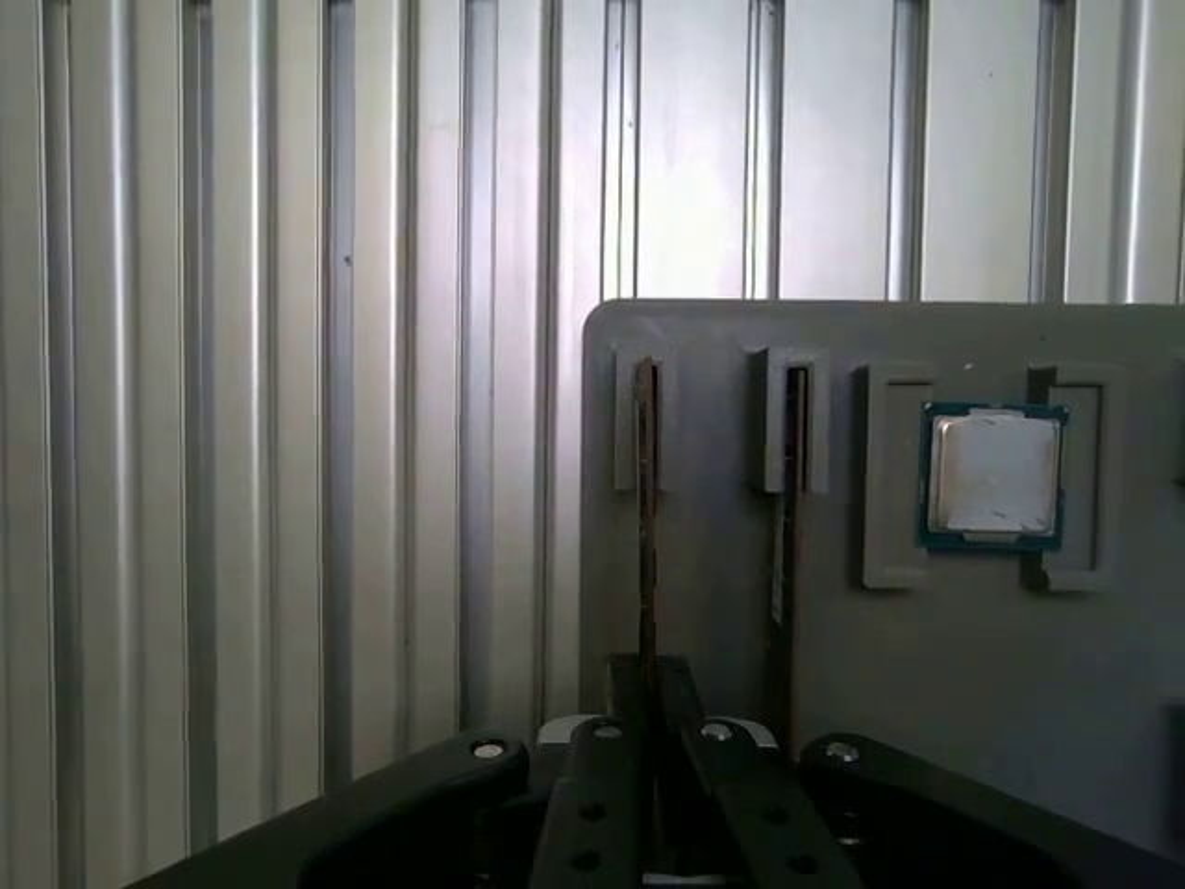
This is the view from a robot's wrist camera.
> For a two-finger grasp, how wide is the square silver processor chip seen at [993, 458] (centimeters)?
3.2 cm
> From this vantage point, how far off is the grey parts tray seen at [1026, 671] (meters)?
0.196 m
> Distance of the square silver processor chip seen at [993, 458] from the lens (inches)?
7.2 in
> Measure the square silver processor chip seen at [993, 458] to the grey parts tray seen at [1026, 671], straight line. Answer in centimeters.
6.2 cm
